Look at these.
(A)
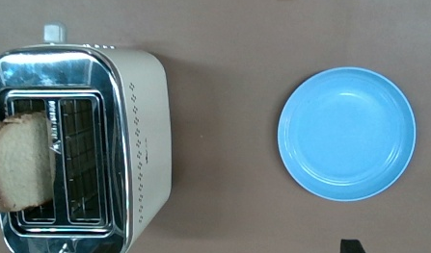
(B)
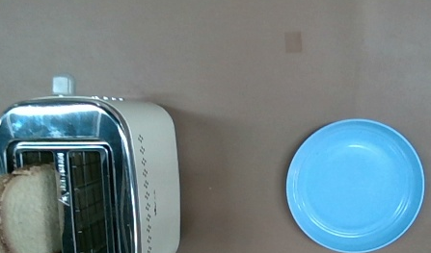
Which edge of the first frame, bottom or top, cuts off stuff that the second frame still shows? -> Top
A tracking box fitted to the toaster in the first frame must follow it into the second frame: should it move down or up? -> Down
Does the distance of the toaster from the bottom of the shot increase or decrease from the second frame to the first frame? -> Increase
